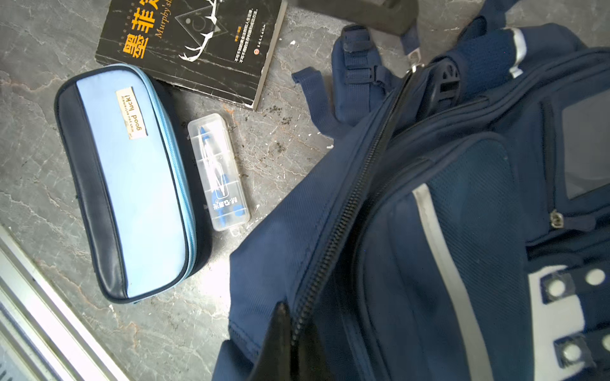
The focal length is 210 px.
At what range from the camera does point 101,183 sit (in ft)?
0.751

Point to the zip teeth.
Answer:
[347, 214]

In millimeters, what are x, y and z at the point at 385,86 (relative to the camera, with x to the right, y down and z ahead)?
(96, -101, 222)

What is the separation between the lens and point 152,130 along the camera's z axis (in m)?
0.231

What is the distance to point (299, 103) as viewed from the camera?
261 millimetres

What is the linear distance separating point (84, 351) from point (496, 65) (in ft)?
1.660

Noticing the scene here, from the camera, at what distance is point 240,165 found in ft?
0.856

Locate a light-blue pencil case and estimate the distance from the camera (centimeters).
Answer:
[132,184], 22.9 centimeters

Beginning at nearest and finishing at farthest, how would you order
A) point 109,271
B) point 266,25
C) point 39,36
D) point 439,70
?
point 439,70
point 109,271
point 266,25
point 39,36

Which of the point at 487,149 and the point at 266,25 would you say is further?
the point at 266,25

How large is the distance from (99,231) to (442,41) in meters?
0.438

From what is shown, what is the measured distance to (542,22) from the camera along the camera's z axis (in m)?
0.248

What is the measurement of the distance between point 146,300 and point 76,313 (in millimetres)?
91

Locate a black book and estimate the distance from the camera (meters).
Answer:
(194, 43), 0.258 meters

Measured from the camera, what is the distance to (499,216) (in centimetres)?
13.0

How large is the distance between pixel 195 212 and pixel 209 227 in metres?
0.028

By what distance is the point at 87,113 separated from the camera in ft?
0.752

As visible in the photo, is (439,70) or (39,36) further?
(39,36)

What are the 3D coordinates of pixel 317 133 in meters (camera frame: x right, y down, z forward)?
(0.029, -0.065, 0.257)

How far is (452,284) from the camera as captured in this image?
124 millimetres

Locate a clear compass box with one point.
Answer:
(218, 171)
